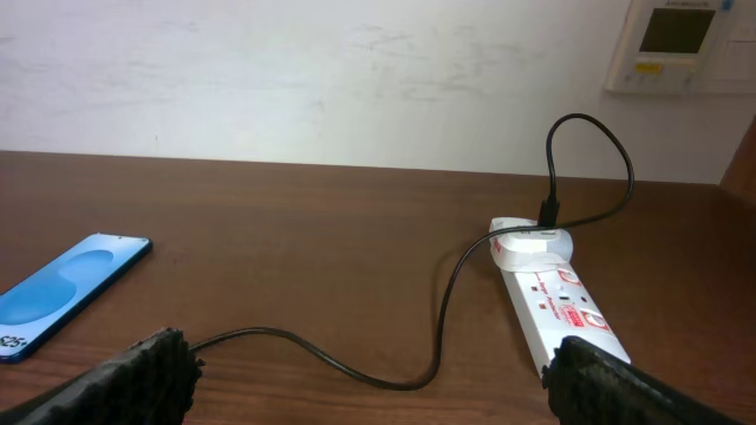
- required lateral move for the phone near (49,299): left
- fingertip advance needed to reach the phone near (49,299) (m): 0.191
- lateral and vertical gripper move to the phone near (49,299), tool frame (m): 0.281 left / 0.133 down
